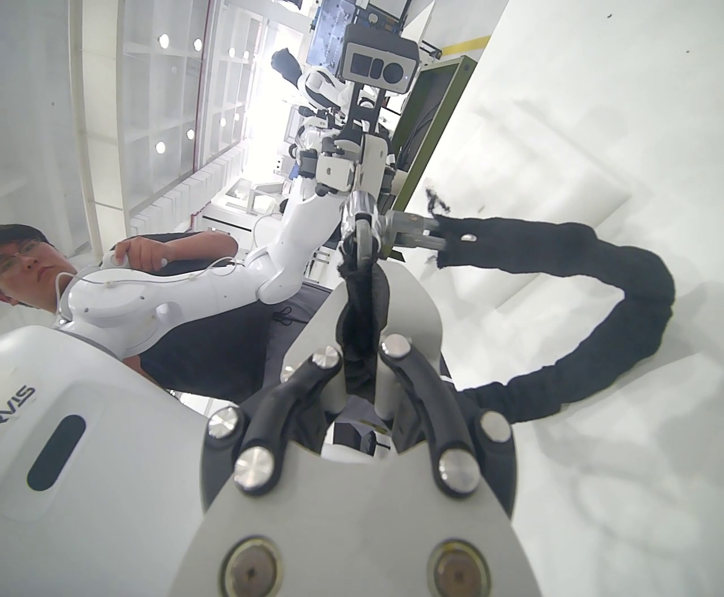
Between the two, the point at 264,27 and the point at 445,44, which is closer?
the point at 445,44

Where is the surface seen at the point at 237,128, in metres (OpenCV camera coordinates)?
(-2.856, -3.657, 6.069)

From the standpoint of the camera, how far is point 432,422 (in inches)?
2.59

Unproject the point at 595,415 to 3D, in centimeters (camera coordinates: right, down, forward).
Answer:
(16.7, 9.2, 18.3)

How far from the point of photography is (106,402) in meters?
0.272

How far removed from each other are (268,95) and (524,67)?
6900mm

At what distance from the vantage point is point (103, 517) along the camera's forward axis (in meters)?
0.223

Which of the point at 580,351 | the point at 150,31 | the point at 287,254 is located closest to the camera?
the point at 580,351

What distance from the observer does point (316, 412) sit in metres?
0.080

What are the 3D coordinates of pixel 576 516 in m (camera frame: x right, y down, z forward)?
(0.149, 0.160, 0.173)

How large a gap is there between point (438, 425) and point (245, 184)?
6.915 m

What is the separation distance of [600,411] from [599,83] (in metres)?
0.295

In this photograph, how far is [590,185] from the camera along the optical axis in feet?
0.651

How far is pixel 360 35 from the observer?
0.695 feet

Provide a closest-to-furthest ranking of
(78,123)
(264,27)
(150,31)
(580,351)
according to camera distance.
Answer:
(580,351) → (78,123) → (150,31) → (264,27)

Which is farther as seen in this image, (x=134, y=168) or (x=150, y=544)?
(x=134, y=168)

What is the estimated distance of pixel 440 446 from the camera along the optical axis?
6.2 centimetres

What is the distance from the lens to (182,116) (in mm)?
4659

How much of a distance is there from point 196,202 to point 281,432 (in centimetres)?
646.0

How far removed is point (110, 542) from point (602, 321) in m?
0.456

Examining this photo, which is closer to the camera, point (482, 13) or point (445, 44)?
point (482, 13)

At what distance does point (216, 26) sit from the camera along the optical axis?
4.573 metres

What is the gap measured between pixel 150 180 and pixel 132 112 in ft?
3.567
